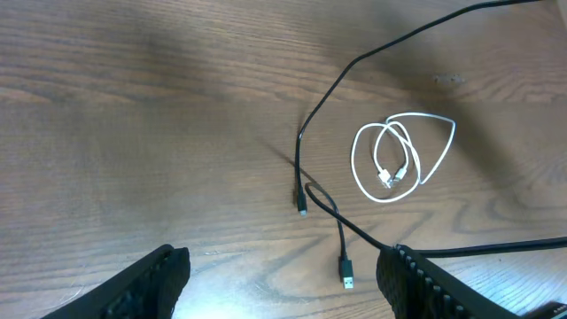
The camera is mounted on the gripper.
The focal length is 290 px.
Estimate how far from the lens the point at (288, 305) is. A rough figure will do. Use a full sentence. The camera sees the point at (288, 305) at a depth of 33 centimetres.
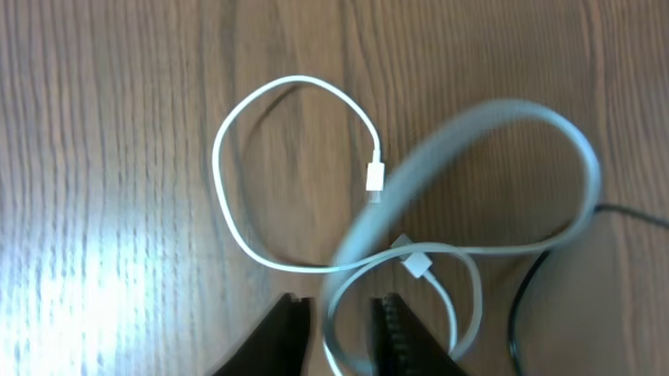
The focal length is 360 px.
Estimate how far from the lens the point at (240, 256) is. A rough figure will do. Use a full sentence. The camera sees the point at (240, 256) at a depth of 20 centimetres.
